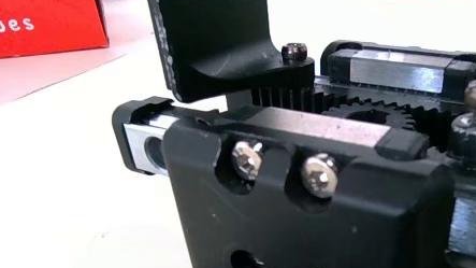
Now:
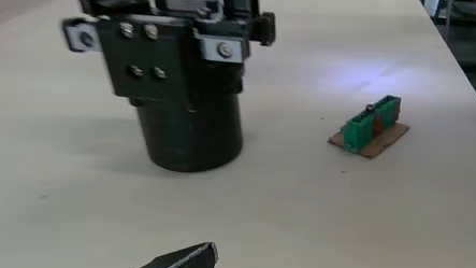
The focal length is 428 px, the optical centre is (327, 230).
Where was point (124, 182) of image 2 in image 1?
out of view
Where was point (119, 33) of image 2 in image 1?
[227, 170]
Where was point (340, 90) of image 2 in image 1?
out of view
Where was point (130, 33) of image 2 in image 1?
[255, 170]
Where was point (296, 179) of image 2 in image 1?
out of view
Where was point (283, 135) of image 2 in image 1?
out of view
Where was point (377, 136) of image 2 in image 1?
out of view
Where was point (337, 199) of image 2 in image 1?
out of view
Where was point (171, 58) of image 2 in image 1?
out of view
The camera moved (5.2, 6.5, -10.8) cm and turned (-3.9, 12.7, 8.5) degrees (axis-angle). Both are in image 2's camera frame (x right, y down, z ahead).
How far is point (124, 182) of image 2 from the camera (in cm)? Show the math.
Same point in image 1: out of view, so can't triangulate
Estimated depth ≈ 19.3 cm
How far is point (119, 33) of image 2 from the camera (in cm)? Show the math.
Same point in image 1: (227, 170)
Lens distortion: small
Without the rotation = (227, 170) rotated by (3.9, -12.7, -8.5) degrees = (107, 158)
Parallax in y = 158 − 33 = 125 px
Pixels from centre = 158 − 230 = -72 px
Depth = (focal length × move down − pixels from centre × move ahead) / parallax = (428 × 6.5 − (-72) × (-10.8)) / 125 = (2782 − 777.6) / 125 = 2004.4 / 125 = 16.0 cm
